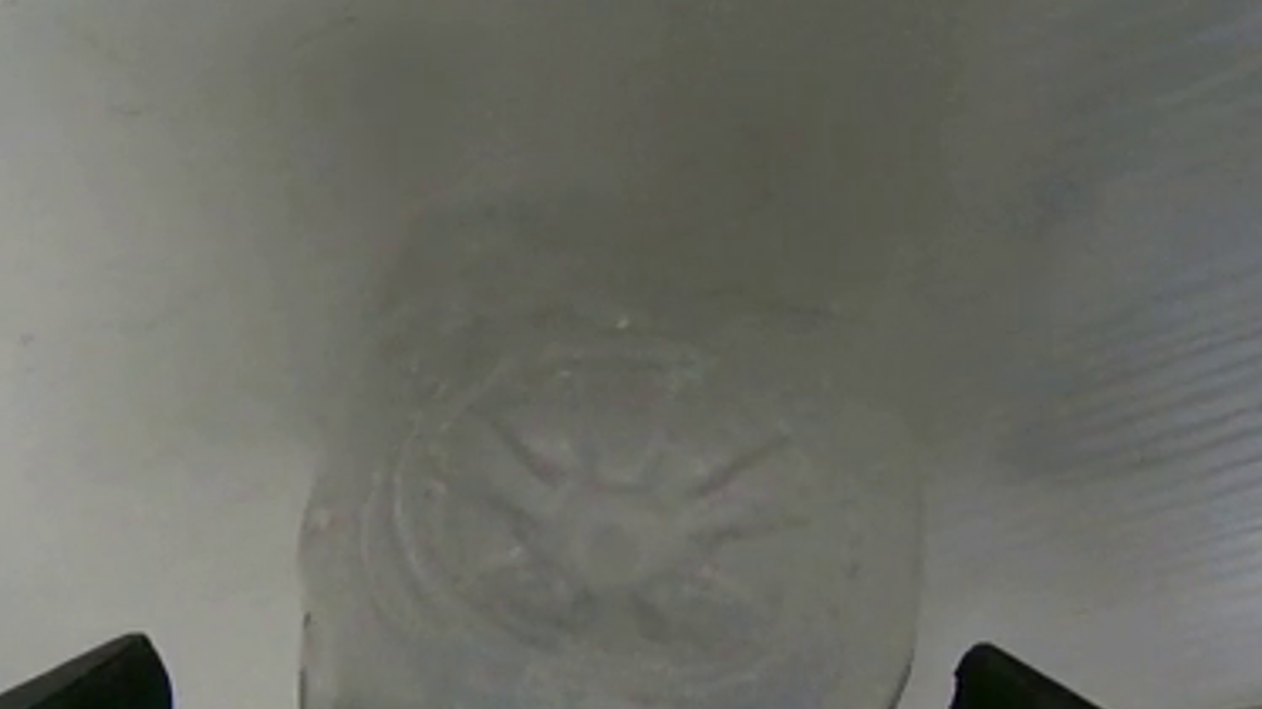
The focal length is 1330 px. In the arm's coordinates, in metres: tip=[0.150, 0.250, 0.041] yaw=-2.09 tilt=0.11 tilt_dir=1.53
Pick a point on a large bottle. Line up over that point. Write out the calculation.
Large bottle: at (609, 552)
Spot straight below the gripper: (559, 670)
Error right in the image ≈ 0.005 m
Error up in the image ≈ 0.025 m
Image right, in the arm's axes = (cos(yaw), sin(yaw)) = (cos(-2.09), sin(-2.09)) = (-0.496, -0.868)
Image up, in the arm's axes = (-sin(yaw), cos(yaw)) = (0.868, -0.496)
Move = error right × image right + error up × image up = 0.005 × (-0.496, -0.868) + 0.025 × (0.868, -0.496) = (0.019, -0.017) m
New position = tip + move = (0.150, 0.250) + (0.019, -0.017) = (0.169, 0.233) m
Length of the move = √(0.019² + (-0.017)²) = 0.025 m
Lined up before moving (within 0.02 m)? 0.025 ≥ 0.02, so no
